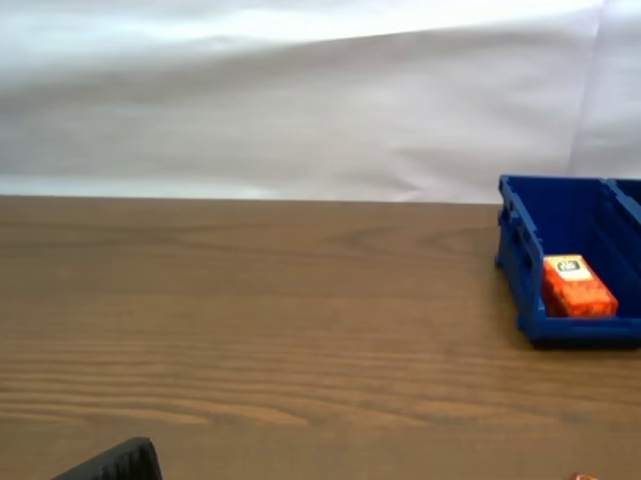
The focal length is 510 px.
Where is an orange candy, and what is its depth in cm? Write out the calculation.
Location: (577, 294)
Endpoints: (543, 286), (605, 286)
Span in pixels = 605 - 543 = 62 px
Actual span ≈ 4.5 cm
Distance = focal length * actual span / span in pixels = 510 * 4.5 / 62 = 37.0 cm
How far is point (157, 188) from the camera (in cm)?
59.6
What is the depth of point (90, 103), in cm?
54.5
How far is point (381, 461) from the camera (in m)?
0.295
